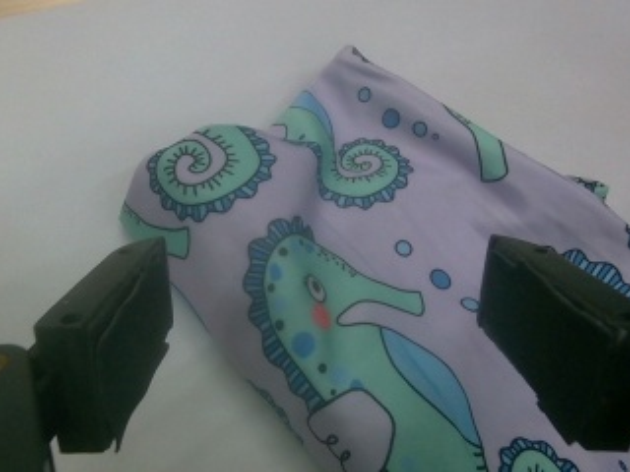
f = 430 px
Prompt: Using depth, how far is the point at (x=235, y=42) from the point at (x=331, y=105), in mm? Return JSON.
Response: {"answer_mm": 67}

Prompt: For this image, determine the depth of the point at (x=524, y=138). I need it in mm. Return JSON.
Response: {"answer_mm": 227}

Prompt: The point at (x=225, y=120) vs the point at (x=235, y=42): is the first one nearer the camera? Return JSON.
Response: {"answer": true}

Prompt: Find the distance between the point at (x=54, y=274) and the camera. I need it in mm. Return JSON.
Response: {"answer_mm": 142}

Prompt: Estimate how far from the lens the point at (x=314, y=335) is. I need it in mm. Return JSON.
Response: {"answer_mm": 118}

